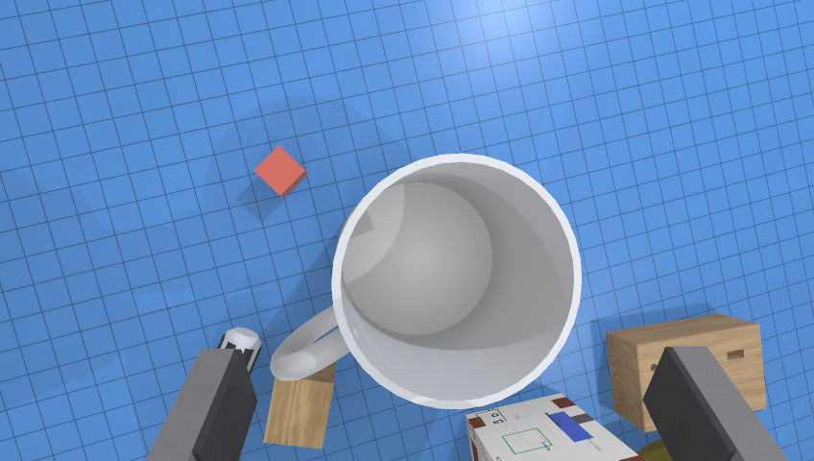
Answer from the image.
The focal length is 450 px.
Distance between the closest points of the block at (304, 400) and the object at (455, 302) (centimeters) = 1.1
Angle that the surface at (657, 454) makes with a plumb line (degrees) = 2
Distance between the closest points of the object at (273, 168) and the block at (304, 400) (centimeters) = 8.4
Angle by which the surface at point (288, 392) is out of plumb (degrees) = 90
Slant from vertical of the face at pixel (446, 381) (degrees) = 0
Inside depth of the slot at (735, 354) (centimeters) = 0.6
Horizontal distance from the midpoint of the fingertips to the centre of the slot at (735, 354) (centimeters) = 18.9
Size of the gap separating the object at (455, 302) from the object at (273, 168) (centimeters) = 3.0
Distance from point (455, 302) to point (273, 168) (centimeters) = 12.1
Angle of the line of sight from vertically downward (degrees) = 8
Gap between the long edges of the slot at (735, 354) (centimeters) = 0.5
